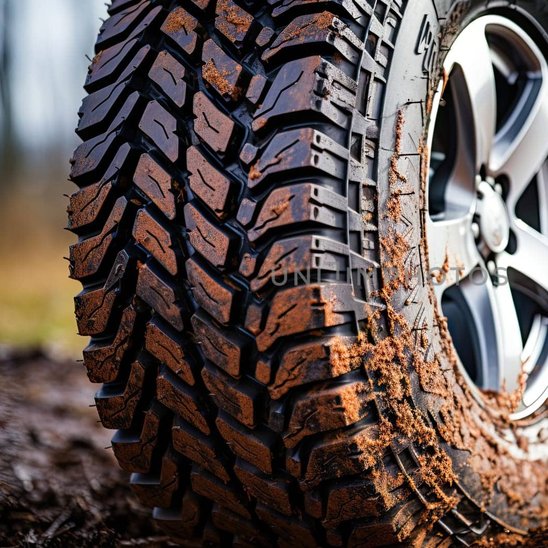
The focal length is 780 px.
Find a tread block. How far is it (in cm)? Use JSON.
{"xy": [305, 312], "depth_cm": 35.1}
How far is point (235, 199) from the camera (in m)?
0.366
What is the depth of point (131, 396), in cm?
39.6
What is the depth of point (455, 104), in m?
0.479
